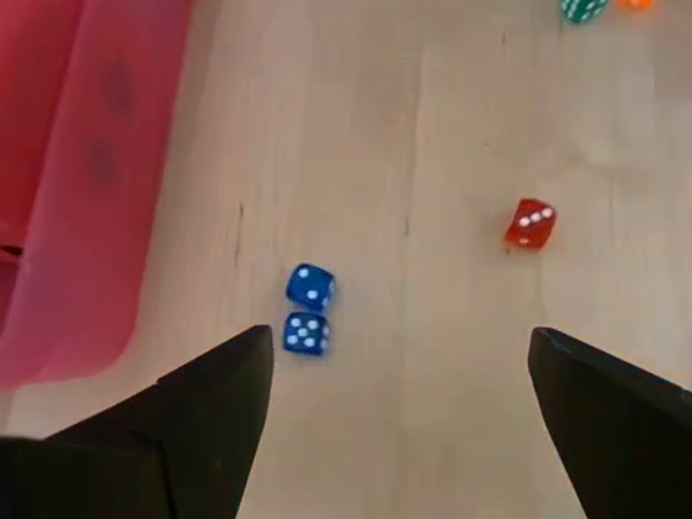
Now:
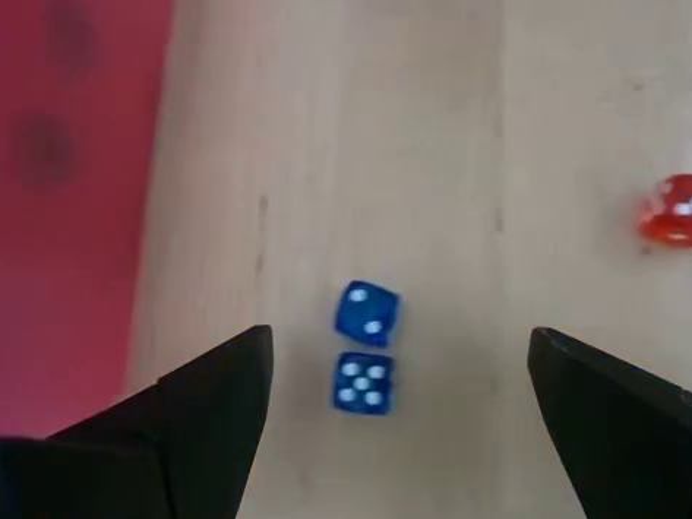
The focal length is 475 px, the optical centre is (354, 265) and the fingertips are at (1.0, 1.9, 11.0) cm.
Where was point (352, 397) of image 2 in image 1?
[296, 341]
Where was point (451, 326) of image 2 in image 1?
[369, 299]
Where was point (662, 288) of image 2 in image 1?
[515, 279]
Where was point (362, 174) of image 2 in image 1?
[313, 191]
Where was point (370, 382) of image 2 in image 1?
[309, 331]
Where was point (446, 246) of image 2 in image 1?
[370, 243]
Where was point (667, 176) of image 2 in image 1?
[519, 200]
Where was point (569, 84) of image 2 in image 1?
[463, 134]
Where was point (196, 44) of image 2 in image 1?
[201, 91]
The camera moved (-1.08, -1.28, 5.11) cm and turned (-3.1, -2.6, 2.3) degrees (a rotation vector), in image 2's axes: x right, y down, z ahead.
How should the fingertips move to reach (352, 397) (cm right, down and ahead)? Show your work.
Match in image 1: (296, 341)
Lens distortion: small
Corrected for the turn = (296, 341) rotated by (3.1, 2.6, -2.3) degrees = (321, 316)
Parallax in y = 316 - 397 = -81 px
Pixels from centre = 316 - 265 = 51 px
Depth = (focal length * move down - pixels from centre * move ahead) / parallax = (475 * (-1.28) - 51 * 5.11) / (-81) = (-608 - 260.61) / (-81) = -868.61 / (-81) = 10.7 cm
Right of the camera = (x - centre x) * depth / focal length = (352 - 354) * 10.7 / 475 = 0.0 cm
Down from the camera = (y - centre y) * depth / focal length = (397 - 265) * 10.7 / 475 = 3.0 cm
Offset = (right, down, depth) - fingertips = (0.0, 3.0, 10.7) - (1.0, 1.9, 11.0) = (-1.0, 1.1, -0.3) cm
Is that point where the fingertips would close? yes
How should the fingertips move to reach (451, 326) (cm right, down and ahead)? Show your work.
Match in image 1: (369, 299)
Lens distortion: small
Corrected for the turn = (369, 299) rotated by (3.1, 2.6, -2.3) degrees = (391, 272)
Parallax in x = 391 - 451 = -60 px
Pixels from centre = 391 - 354 = 37 px
Depth = (focal length * move right - pixels from centre * move ahead) / parallax = (475 * (-1.08) - 37 * 5.11) / (-60) = (-513 - 189.07) / (-60) = -702.07 / (-60) = 11.7 cm
Right of the camera = (x - centre x) * depth / focal length = (451 - 354) * 11.7 / 475 = 2.4 cm
Down from the camera = (y - centre y) * depth / focal length = (326 - 265) * 11.7 / 475 = 1.5 cm
Offset = (right, down, depth) - fingertips = (2.4, 1.5, 11.7) - (1.0, 1.9, 11.0) = (1.4, -0.4, 0.7) cm
Is that point where the fingertips would close? maybe
